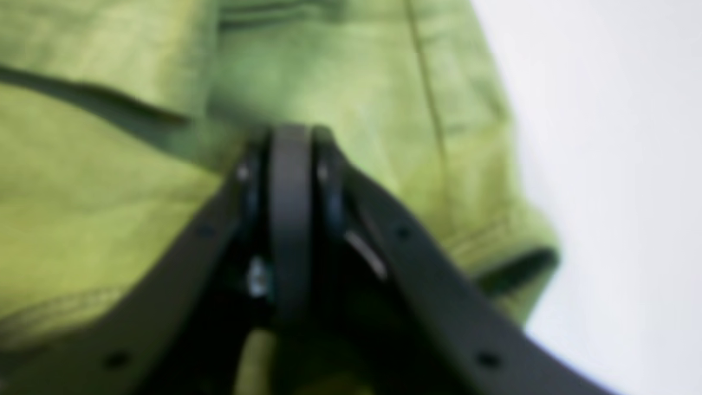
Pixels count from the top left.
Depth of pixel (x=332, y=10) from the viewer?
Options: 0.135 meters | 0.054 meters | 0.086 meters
0.135 meters
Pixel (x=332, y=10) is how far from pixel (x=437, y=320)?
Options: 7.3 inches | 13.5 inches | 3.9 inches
3.9 inches
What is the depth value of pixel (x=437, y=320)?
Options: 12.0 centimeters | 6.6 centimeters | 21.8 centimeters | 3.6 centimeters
6.6 centimeters
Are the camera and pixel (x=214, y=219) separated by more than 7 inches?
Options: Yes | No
No
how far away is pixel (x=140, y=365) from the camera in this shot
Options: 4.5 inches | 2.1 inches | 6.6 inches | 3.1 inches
2.1 inches
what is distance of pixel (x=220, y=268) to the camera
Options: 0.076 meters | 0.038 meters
0.076 meters
